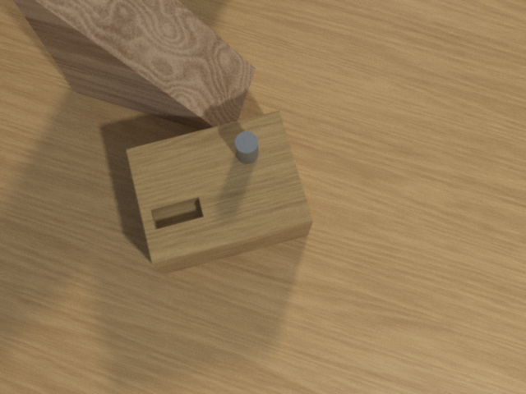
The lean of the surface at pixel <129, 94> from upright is 0°.
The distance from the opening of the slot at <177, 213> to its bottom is 1 centimetre.
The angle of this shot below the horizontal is 75°.
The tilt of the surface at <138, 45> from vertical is 39°.
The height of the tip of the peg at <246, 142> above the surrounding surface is 2 centimetres.
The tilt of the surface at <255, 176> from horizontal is 0°.
